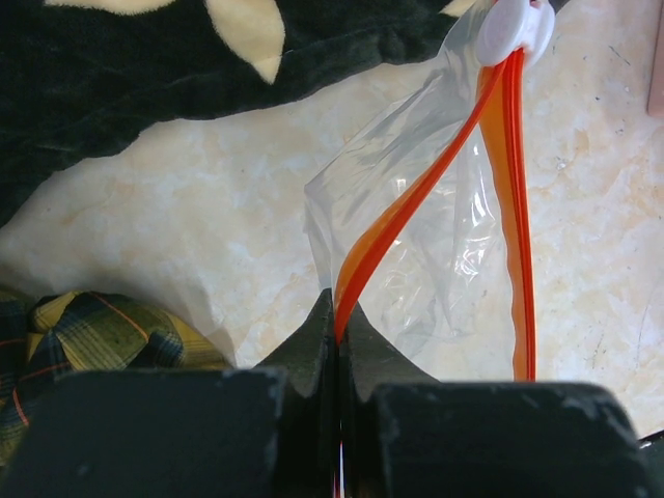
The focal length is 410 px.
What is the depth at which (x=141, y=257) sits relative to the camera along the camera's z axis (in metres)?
0.348

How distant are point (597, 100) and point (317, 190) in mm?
250

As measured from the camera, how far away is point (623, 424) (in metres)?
0.032

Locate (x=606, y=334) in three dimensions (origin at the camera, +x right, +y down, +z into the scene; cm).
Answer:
(24.3, 7.7, 36.2)

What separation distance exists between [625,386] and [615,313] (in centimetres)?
6.9

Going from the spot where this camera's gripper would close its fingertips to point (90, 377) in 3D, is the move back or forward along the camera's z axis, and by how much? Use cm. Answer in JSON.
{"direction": "back", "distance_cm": 11.5}

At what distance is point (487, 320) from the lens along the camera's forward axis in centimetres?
35.8

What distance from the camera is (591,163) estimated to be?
0.346 m

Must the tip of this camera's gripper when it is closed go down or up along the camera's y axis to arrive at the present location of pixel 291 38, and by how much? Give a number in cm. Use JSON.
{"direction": "up", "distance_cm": 14.9}

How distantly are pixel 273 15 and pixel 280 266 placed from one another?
192 mm

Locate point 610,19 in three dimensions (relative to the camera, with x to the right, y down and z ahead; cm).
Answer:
(22.8, -19.2, 33.4)

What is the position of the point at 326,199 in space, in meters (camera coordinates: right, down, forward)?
(-0.009, -0.042, 0.344)

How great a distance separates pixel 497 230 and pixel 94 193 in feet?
1.132

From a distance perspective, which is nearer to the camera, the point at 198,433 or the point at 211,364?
the point at 198,433

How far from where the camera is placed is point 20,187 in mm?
284

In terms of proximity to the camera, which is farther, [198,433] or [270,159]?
[270,159]

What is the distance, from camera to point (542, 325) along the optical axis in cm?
36.0

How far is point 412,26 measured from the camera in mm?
266

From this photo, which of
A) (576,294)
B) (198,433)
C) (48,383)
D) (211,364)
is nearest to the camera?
(198,433)

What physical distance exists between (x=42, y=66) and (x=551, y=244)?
0.381 meters

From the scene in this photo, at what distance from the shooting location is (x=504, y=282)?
0.355m

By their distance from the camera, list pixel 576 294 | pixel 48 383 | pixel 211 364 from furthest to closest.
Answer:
pixel 576 294, pixel 211 364, pixel 48 383

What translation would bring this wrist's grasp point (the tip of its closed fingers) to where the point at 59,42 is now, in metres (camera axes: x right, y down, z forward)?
(-0.140, -0.123, 0.052)

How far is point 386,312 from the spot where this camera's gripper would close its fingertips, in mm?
209

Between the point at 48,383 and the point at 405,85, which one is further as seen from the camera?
the point at 405,85

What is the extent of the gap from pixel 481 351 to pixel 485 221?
116mm

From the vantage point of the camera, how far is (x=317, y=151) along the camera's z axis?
0.342 meters
